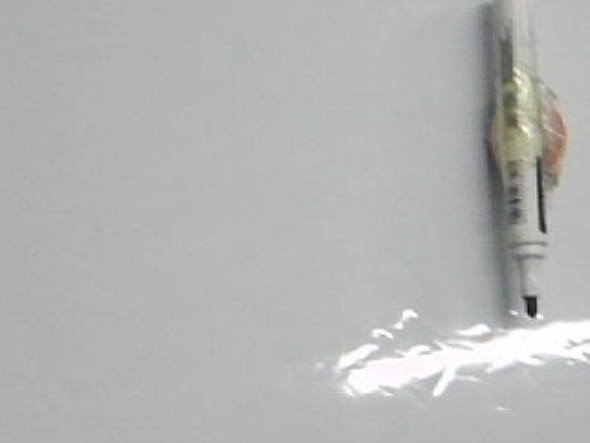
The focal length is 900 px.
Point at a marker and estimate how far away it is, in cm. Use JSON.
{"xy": [519, 140], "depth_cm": 33.2}
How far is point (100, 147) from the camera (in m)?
0.345
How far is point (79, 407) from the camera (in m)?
0.332
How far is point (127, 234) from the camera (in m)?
0.342
